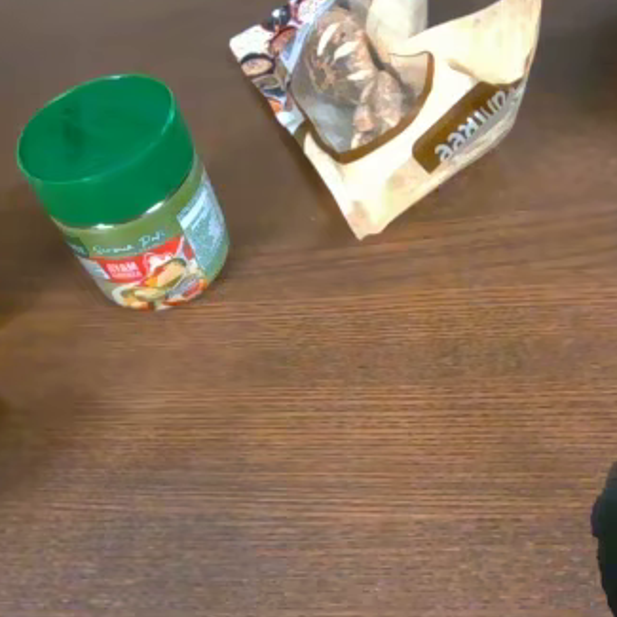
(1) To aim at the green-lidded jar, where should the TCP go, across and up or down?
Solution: left: 2.6 in, up: 0.5 in
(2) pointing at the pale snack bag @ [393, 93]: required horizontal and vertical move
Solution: right: 2.0 in, up: 1.0 in
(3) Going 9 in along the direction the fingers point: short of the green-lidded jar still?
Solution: no
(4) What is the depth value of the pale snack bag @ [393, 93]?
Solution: 11.6 in
